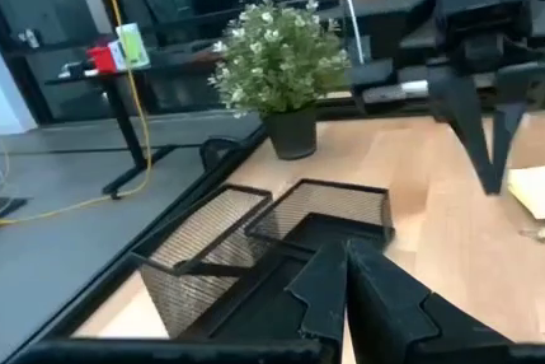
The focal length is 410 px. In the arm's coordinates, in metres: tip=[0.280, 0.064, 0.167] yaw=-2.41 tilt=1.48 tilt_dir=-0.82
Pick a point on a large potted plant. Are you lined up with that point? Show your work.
Large potted plant: pixel (282, 64)
Where the gripper would land if lowered straight down: below the image
Error right in the image ≈ -0.045 m
Error up in the image ≈ 0.434 m
Image right, in the arm's axes = (cos(yaw), sin(yaw)) = (cos(-2.41), sin(-2.41)) = (-0.744, -0.668)
Image up, in the arm's axes = (-sin(yaw), cos(yaw)) = (0.668, -0.744)
Move = error right × image right + error up × image up = -0.045 × (-0.744, -0.668) + 0.434 × (0.668, -0.744) = (0.323, -0.293) m
Target = tip + move = (0.280, 0.064) + (0.323, -0.293) = (0.603, -0.229) m
Distance to move = √(0.323² + (-0.293)²) = 0.436 m
Lined up (within 0.02 m)? 0.436 ≥ 0.02, so no
